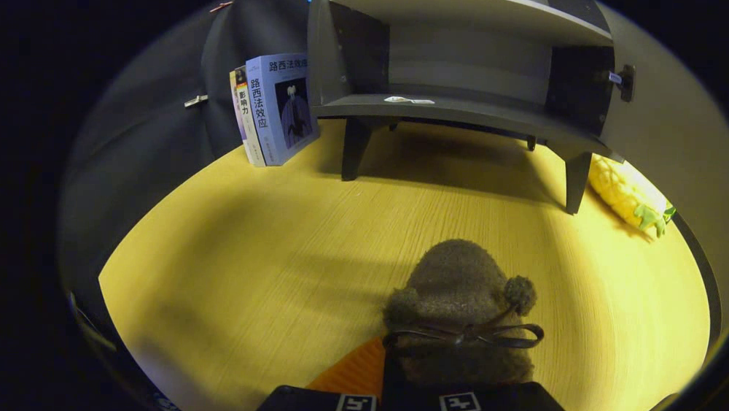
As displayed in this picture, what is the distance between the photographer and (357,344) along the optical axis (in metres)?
0.148

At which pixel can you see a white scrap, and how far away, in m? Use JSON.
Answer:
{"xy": [406, 99], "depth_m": 0.247}

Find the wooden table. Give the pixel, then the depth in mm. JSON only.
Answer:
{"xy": [243, 254], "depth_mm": 242}

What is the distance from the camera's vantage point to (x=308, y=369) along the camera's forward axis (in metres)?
0.133

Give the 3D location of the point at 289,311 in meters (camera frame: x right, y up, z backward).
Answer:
(-0.068, -0.099, -0.179)

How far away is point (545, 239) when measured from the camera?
0.674ft

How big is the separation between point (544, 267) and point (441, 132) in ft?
1.279

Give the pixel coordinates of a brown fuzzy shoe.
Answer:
(458, 290)

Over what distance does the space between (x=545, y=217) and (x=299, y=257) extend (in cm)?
29.1

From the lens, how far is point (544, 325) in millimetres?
128

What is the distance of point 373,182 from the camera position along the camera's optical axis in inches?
12.87

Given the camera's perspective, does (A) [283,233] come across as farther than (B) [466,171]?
No

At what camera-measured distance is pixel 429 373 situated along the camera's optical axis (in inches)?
2.95

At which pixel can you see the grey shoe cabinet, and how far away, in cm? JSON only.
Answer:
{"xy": [462, 112], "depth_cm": 20.7}

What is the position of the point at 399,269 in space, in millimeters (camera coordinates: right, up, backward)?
(30, -64, -203)

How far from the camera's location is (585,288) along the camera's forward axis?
142 millimetres

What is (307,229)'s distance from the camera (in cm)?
26.2

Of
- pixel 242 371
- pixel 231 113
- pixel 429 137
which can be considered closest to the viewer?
pixel 242 371

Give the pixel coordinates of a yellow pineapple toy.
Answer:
(630, 194)

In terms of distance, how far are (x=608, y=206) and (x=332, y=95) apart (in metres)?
0.461

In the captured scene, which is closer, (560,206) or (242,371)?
(242,371)

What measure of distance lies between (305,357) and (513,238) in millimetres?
237
